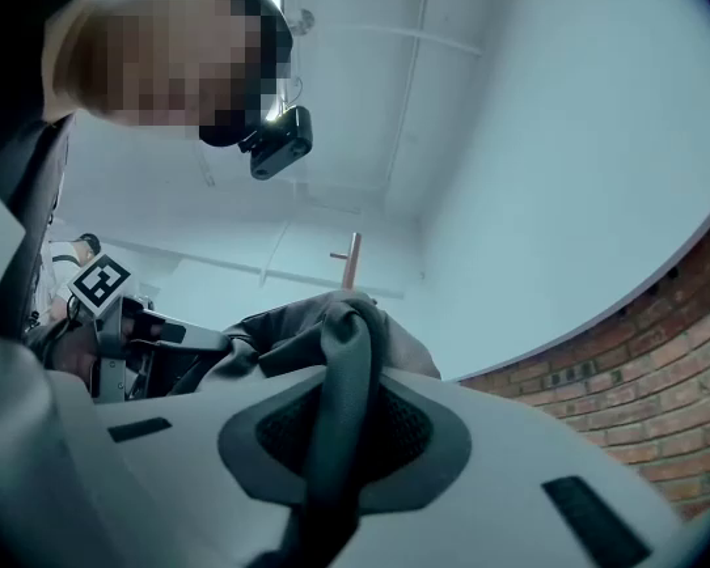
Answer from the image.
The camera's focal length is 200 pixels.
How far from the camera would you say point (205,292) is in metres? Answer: 1.53
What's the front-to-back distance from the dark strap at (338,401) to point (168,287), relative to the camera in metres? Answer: 1.41
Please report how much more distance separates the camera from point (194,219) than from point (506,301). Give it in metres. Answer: 1.14
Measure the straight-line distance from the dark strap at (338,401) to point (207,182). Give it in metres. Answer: 3.48
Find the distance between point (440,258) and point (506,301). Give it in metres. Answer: 0.79
